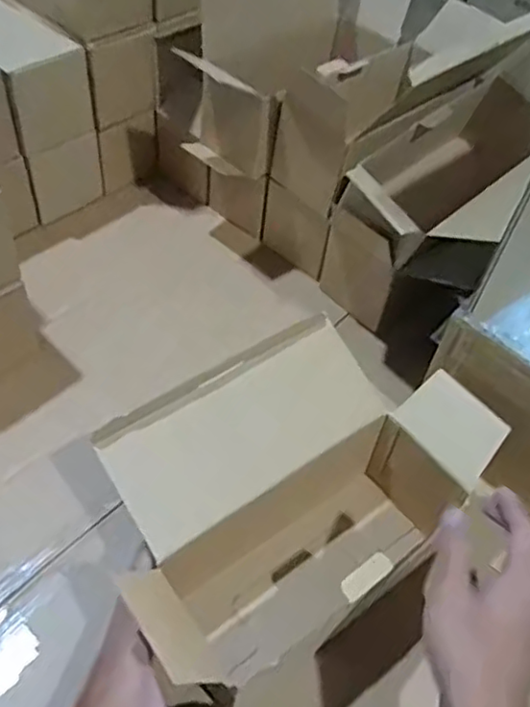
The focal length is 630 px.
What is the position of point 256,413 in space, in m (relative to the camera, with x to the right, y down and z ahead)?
(-0.006, 0.044, 0.462)

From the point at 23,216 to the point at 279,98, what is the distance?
0.329 meters

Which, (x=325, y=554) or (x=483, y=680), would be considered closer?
(x=483, y=680)

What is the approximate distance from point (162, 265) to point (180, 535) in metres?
0.394

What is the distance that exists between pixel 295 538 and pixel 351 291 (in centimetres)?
27.7

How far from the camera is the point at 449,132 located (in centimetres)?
73.5

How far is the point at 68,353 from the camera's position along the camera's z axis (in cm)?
65.5

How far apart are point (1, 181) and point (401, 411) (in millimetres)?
486

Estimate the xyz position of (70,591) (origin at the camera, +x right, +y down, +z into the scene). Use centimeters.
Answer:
(-15.0, 18.3, 48.5)

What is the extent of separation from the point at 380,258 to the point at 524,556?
0.326 m

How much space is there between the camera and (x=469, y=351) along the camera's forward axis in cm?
52.1

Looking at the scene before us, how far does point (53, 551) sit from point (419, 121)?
0.504 meters

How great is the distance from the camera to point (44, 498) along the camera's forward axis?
53.1 cm

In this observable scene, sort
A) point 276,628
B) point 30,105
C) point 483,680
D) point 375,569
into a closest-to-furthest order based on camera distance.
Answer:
point 483,680 → point 375,569 → point 276,628 → point 30,105

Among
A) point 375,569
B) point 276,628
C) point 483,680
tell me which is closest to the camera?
point 483,680

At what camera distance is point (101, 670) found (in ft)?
1.254

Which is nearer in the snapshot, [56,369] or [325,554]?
[325,554]

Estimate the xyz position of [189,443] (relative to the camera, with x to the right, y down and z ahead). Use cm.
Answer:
(-5.3, 6.3, 44.4)

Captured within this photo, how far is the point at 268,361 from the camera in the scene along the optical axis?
0.477 m

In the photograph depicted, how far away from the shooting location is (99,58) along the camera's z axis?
2.206ft

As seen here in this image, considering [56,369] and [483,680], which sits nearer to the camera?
[483,680]

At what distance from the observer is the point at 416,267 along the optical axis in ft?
2.096

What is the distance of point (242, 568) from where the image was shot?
50.5 cm
